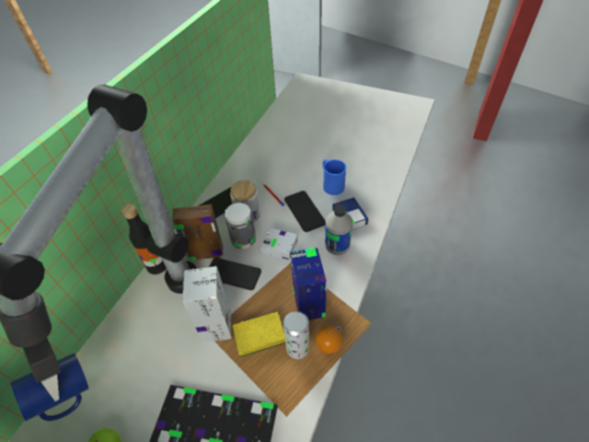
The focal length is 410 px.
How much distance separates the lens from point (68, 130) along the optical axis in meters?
0.909

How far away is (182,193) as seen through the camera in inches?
55.16

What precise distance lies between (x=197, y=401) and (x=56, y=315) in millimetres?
439

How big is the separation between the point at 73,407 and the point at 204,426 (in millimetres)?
257

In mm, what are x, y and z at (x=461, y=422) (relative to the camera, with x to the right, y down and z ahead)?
(579, 698, 1433)

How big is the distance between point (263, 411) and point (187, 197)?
2.645 ft

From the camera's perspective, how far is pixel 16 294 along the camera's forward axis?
59.1 cm

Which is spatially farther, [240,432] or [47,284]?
[47,284]

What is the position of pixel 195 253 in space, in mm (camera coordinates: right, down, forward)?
(-266, 88, 1111)

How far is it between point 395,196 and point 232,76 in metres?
0.728

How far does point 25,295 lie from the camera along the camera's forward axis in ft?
1.986

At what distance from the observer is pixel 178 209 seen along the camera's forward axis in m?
1.020

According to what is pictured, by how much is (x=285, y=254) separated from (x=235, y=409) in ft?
1.315

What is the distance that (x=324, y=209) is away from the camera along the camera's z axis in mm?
1236

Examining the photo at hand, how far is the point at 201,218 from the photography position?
3.305ft

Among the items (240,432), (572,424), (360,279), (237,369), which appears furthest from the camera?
(572,424)

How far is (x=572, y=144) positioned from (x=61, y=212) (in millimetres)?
2617

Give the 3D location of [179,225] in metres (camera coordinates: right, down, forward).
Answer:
(-0.282, 0.010, 1.017)

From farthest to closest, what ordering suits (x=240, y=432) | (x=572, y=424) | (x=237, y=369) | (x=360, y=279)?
(x=572, y=424) > (x=360, y=279) > (x=237, y=369) > (x=240, y=432)

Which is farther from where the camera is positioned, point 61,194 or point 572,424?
point 572,424

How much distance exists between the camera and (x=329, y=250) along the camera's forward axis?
1.129 meters

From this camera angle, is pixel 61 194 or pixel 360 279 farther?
pixel 360 279

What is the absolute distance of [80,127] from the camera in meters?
0.936
